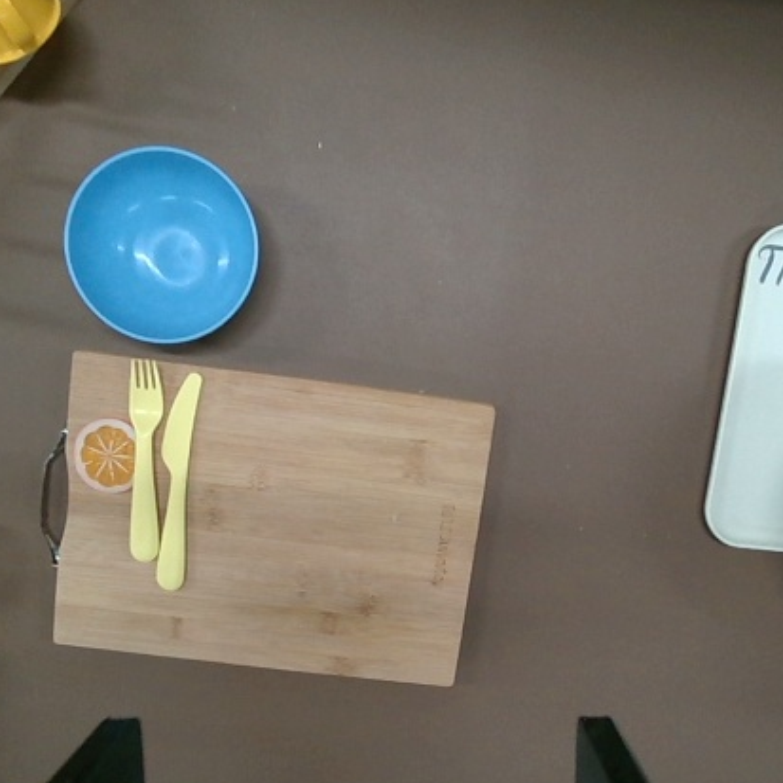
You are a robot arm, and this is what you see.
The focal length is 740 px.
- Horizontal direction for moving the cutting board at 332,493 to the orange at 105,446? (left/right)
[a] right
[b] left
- b
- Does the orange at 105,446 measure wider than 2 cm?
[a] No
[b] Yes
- b
